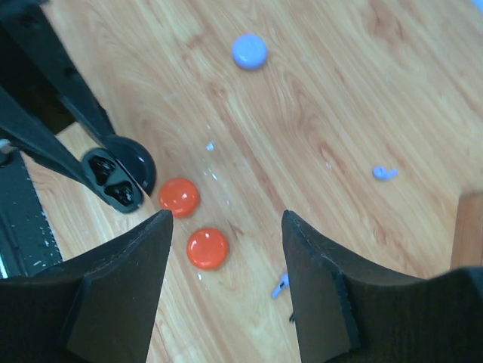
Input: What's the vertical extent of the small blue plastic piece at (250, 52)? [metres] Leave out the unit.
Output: 0.019
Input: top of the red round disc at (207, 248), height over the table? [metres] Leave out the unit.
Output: 0.021
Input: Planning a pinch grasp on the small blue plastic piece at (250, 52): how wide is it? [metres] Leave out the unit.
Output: 0.050
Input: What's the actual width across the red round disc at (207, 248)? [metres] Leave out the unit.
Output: 0.049
